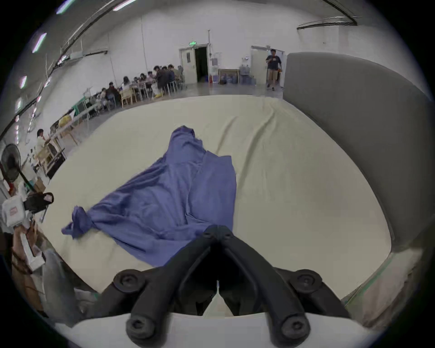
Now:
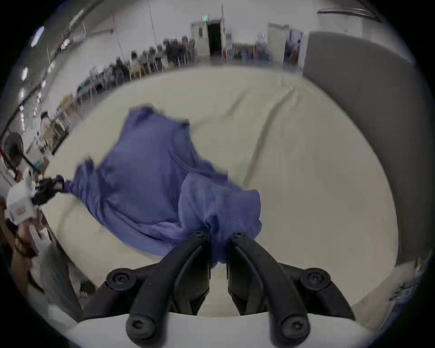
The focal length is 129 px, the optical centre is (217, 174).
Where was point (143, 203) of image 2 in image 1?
[151, 221]
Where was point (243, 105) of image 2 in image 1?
[230, 131]
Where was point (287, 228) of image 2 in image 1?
[275, 230]
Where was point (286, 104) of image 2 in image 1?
[268, 126]
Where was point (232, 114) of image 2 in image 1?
[221, 140]
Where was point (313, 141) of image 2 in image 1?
[294, 156]
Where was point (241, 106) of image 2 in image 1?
[229, 133]
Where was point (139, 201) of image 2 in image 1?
[147, 219]
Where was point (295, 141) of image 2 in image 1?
[277, 159]
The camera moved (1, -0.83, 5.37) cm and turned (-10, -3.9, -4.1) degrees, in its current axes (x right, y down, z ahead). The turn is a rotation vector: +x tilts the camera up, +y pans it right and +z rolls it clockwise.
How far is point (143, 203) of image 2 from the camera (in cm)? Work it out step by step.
In image 1: (151, 221)
Lens distortion: too large to triangulate
Estimated depth ≈ 22.8 cm
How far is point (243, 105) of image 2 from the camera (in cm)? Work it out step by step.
In image 1: (230, 131)
Lens distortion: too large to triangulate
Estimated depth ≈ 40.6 cm
